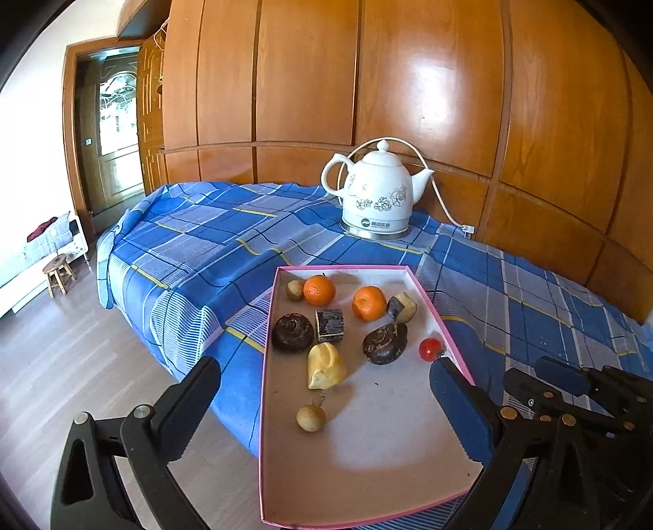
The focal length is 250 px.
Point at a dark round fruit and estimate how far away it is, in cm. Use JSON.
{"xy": [293, 334], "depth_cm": 24.8}
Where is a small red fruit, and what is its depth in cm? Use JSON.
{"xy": [432, 348], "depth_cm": 23.8}
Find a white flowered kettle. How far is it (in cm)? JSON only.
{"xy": [379, 194], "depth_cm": 44.3}
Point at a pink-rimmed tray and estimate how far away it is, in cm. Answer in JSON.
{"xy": [386, 457], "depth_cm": 16.6}
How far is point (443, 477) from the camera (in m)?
0.144
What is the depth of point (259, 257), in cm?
37.9
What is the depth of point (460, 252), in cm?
46.8
